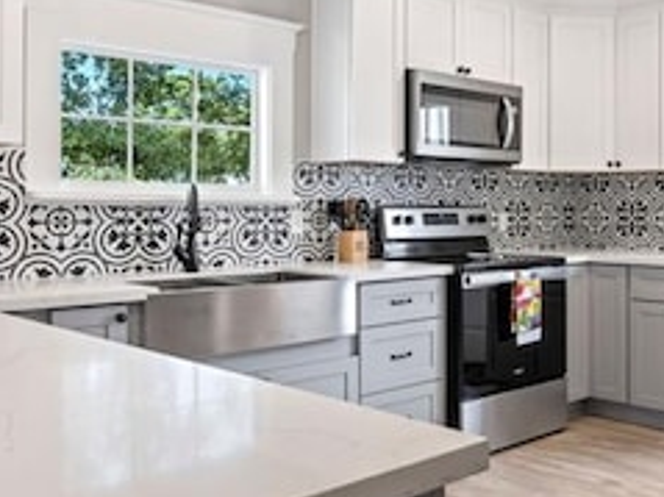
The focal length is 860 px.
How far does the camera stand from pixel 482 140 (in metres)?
4.31

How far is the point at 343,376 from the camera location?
3.57 metres

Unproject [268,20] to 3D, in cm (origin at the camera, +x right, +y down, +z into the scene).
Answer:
(-27, -103, 393)

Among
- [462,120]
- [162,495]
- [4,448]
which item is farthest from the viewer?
[462,120]

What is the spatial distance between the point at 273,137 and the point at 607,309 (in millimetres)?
1945

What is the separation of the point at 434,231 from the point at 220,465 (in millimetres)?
3501

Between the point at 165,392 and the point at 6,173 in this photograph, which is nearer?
the point at 165,392

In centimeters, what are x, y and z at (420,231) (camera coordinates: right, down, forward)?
(46, -9, 435)

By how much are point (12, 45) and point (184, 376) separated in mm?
2017

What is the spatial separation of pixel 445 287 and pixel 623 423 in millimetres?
1369

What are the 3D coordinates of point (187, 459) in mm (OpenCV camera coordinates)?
(-141, 220, 1007)

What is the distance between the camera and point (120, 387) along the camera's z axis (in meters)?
1.41

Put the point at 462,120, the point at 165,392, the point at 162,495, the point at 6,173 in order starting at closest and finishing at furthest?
the point at 162,495, the point at 165,392, the point at 6,173, the point at 462,120

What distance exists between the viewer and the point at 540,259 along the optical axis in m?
4.21

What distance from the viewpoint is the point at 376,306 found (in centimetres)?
365

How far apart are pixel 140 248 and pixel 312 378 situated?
86 cm

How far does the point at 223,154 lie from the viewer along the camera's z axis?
3936 millimetres

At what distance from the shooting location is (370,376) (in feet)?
12.0

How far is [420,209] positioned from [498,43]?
0.99 meters

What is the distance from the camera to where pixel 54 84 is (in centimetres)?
349

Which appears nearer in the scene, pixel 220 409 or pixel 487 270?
pixel 220 409

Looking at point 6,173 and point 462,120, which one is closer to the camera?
point 6,173

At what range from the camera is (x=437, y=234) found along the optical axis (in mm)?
4416
